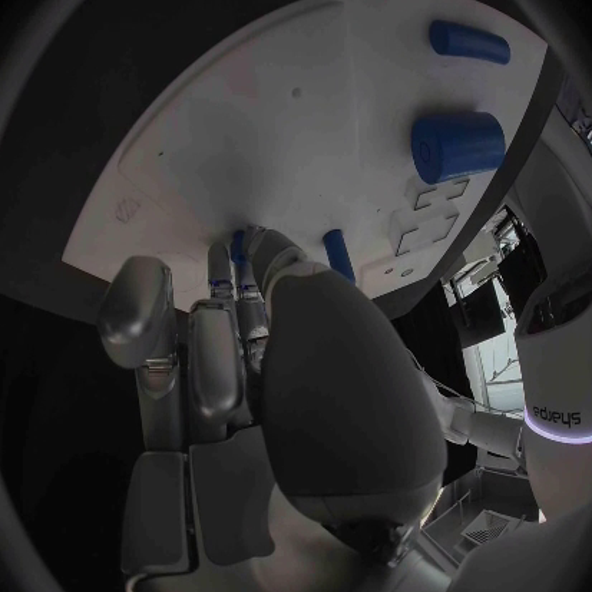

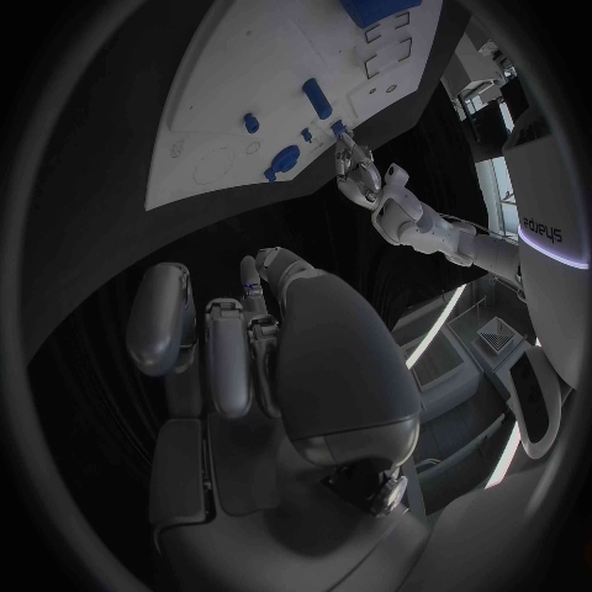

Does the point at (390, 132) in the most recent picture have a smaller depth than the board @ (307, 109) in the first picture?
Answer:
nope
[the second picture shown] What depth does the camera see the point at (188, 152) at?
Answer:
approximately 0.127 m
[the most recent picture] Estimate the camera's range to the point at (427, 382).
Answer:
approximately 2.119 m
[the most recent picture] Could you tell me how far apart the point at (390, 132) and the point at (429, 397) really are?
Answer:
approximately 3.112 m
